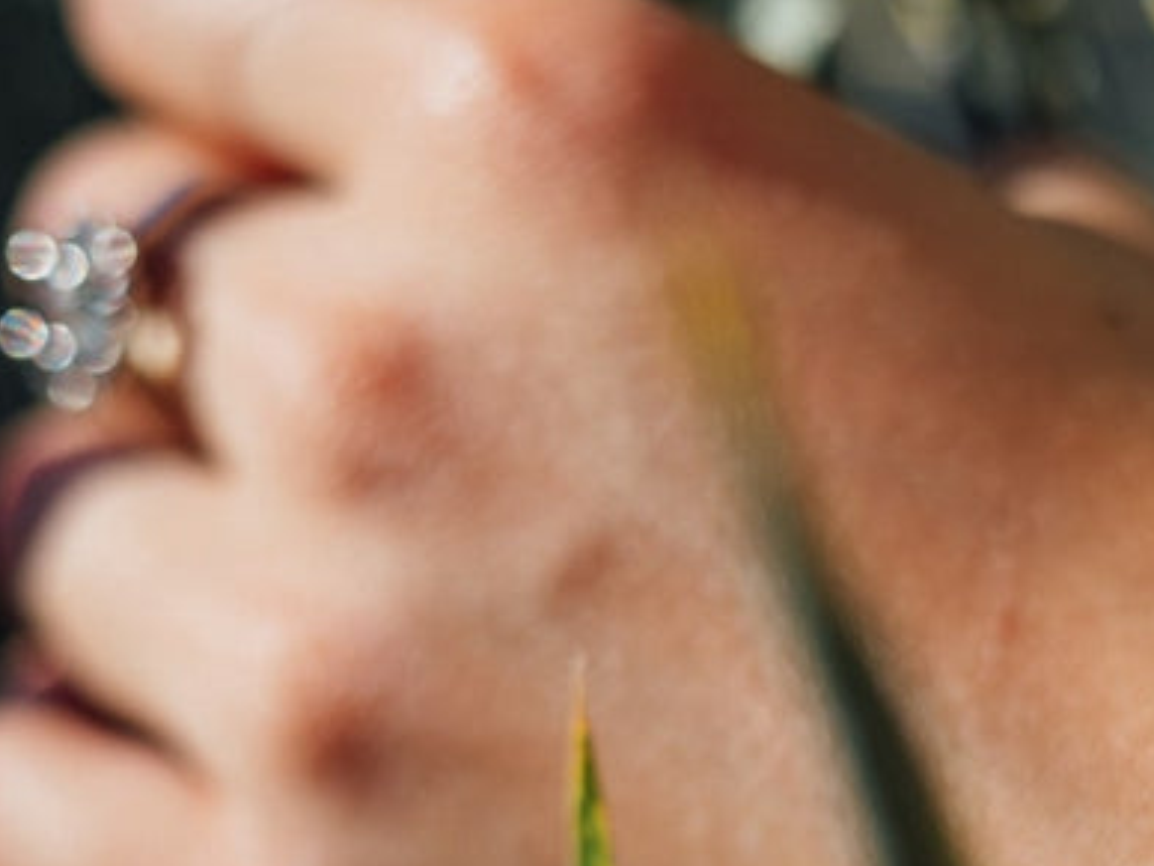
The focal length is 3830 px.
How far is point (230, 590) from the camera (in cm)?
28.4
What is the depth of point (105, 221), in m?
0.307
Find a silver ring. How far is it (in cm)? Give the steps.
Location: (96, 302)
Edges: (28, 376), (200, 185)
Span in the image = √((200 - 28)² + (376 - 185)²) = 257 px
Physical span ≈ 2.0 cm
Distance from the camera = focal length · physical span / span in the image = 3830 · 2.0 / 257 = 29.8 cm
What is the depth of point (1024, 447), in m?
0.260
